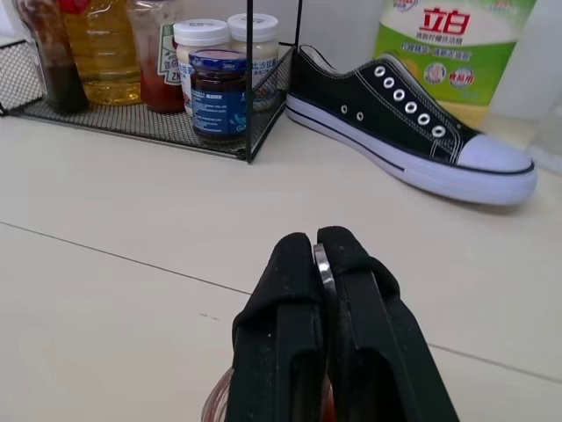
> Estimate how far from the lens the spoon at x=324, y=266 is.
About 7.6 centimeters.
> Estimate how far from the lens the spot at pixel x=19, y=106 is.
About 38.9 centimeters.
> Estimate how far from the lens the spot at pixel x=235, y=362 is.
About 6.0 centimeters.
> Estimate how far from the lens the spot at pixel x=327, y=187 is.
About 31.5 centimeters.
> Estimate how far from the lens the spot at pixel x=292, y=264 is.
About 7.6 centimeters.
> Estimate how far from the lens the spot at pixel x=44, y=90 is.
About 37.0 centimeters.
